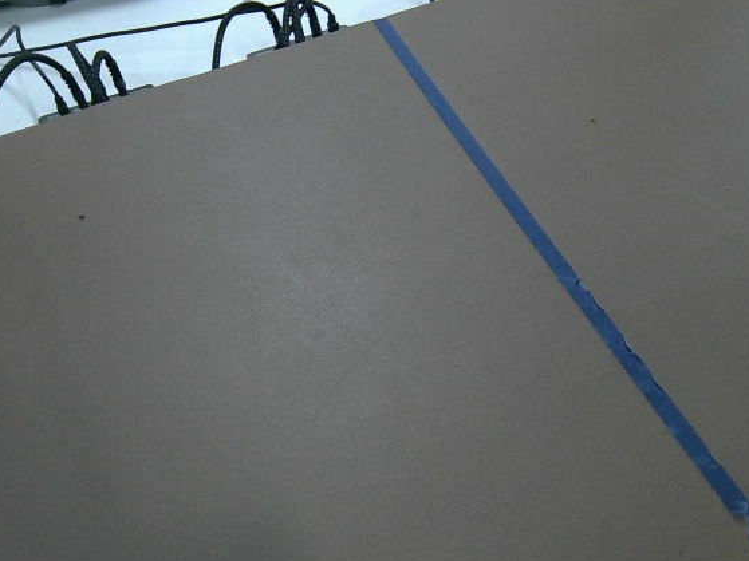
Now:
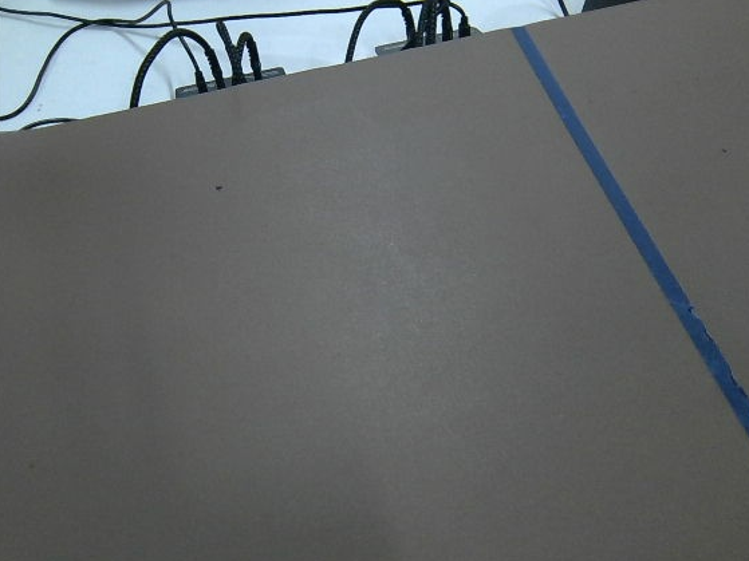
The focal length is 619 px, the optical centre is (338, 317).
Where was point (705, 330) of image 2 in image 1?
[595, 300]
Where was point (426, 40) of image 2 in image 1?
[294, 41]
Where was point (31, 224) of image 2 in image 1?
out of view
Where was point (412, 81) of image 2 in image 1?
[277, 83]
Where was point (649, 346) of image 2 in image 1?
[542, 324]
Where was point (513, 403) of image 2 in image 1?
[415, 403]
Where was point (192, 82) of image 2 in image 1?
[54, 109]
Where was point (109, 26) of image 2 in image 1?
out of view
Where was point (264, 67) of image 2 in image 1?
[131, 86]
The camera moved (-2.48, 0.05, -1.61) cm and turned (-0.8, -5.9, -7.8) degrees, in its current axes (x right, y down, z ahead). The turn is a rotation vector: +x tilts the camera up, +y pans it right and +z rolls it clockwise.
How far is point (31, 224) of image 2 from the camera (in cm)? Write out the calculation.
In image 1: out of view, so can't triangulate
Depth by eye ~ 35.0 cm
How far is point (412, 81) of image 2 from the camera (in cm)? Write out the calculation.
In image 1: (277, 83)
Lens distortion: small
Without the rotation = (277, 83) rotated by (0.8, 5.9, 7.8) degrees = (374, 72)
Disparity in x = 374 - 412 = -38 px
Pixels from centre = 374 - 338 = 36 px
Depth = (focal length * move right - pixels from centre * move ahead) / disparity = (619 * (-2.48) - 36 * (-1.61)) / (-38) = (-1535.12 - (-57.96)) / (-38) = -1477.16 / (-38) = 38.9 cm
